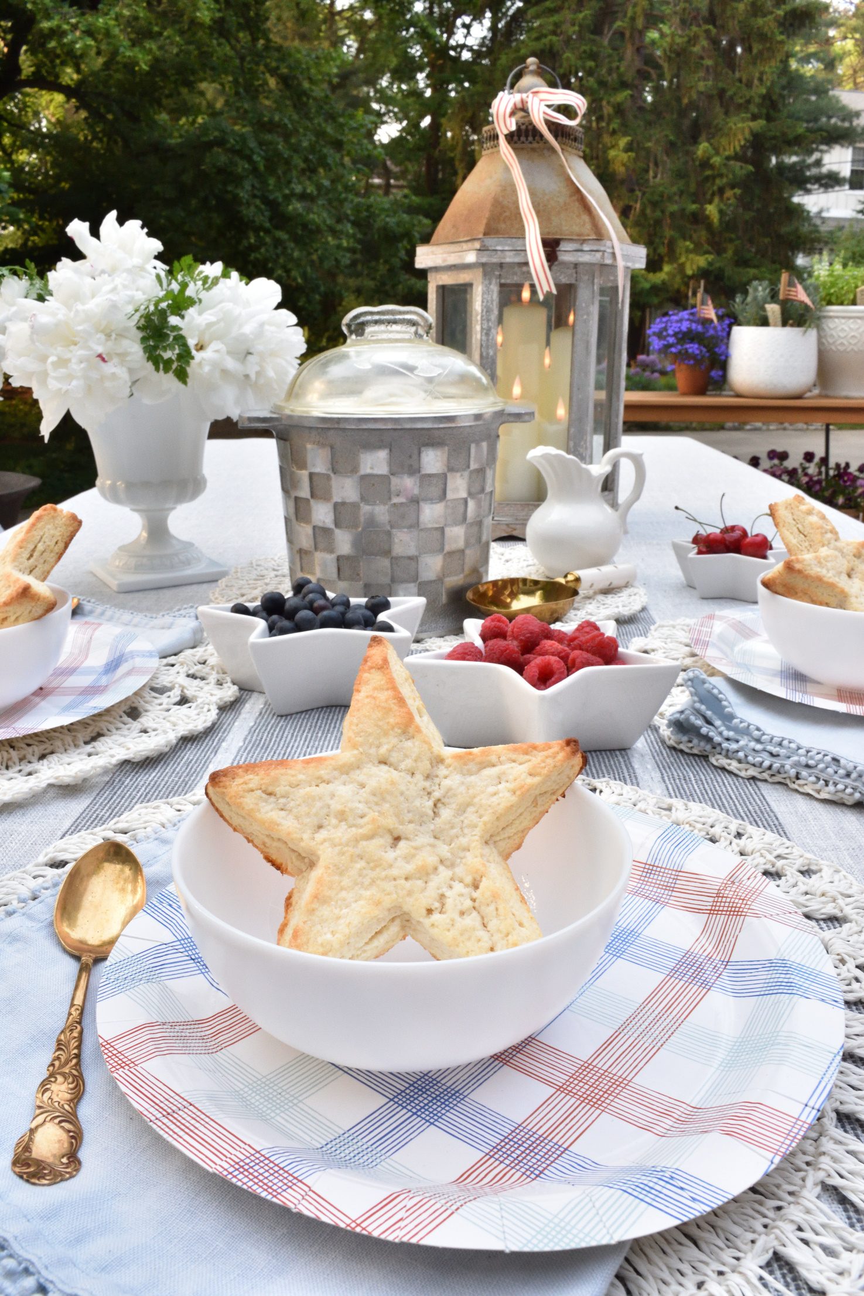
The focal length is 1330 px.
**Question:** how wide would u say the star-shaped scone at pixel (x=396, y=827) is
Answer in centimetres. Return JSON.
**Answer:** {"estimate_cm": 11.1}

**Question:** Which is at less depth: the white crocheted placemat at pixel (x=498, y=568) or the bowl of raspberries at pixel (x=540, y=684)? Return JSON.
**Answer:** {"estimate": "bowl of raspberries"}

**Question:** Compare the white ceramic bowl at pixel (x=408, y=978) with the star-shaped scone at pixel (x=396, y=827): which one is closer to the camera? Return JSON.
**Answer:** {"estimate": "white ceramic bowl"}

